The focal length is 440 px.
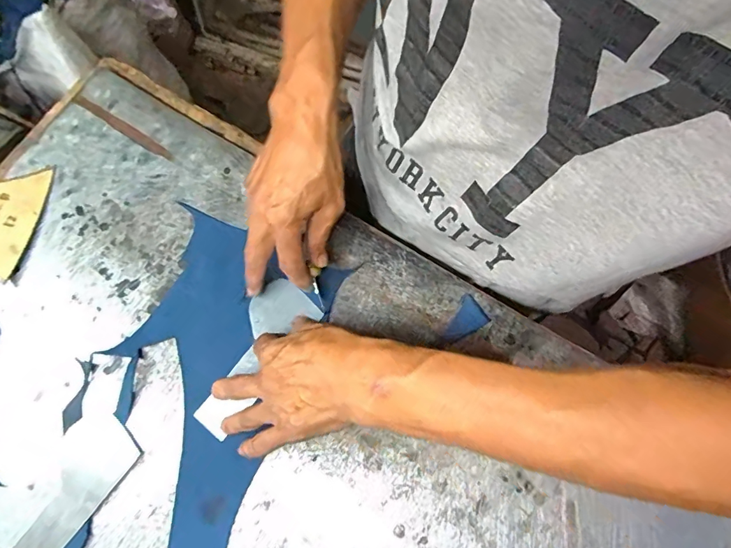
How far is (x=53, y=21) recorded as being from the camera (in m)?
0.794

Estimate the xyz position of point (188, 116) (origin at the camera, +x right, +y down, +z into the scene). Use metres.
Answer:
(-0.196, -0.175, 0.492)

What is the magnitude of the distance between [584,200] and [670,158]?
0.056m

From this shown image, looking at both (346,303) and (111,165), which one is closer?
(346,303)

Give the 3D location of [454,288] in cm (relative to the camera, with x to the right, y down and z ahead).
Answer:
(8.4, 1.4, 42.1)

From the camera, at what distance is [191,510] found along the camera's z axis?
36.9 centimetres

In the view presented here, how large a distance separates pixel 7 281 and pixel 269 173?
303mm

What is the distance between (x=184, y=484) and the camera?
0.375 metres

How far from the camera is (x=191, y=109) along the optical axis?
501 millimetres

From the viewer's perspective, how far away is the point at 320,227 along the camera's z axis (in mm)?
373

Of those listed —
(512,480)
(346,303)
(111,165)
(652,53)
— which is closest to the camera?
(652,53)

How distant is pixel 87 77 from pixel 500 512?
2.004ft

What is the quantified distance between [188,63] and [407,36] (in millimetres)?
1594

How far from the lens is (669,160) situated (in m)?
0.207

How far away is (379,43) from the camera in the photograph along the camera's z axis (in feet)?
1.148

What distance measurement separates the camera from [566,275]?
301 millimetres

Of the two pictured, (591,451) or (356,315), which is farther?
(356,315)

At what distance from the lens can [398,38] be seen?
297 mm

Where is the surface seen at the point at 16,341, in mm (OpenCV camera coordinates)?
(-330, 64, 421)

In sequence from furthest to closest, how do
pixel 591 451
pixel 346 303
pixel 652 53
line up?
1. pixel 346 303
2. pixel 591 451
3. pixel 652 53

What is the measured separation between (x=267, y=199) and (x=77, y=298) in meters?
0.237

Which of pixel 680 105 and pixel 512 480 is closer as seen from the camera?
pixel 680 105

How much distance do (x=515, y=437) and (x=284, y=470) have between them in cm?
22.3
